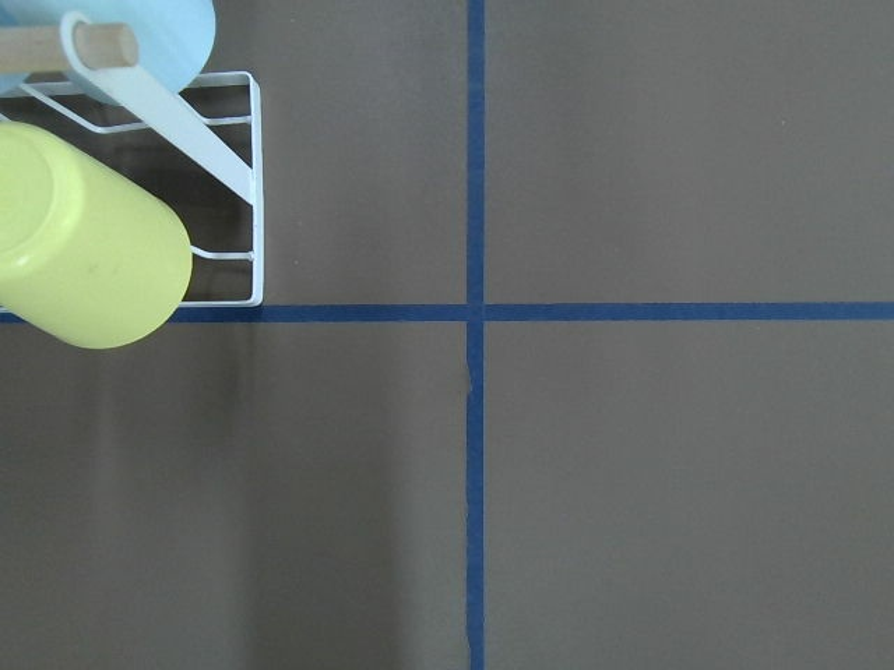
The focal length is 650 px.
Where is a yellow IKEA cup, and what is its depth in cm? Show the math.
Location: (94, 250)
Endpoints: (26, 320), (114, 171)
Span in the image = √((114 - 26)² + (320 - 171)²) = 173 px
Actual span ≈ 6.5 cm
Distance = focal length · actual span / span in the image = 650 · 6.5 / 173 = 24.4 cm
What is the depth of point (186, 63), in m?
0.289
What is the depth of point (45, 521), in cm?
36.4
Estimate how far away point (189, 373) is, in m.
0.366
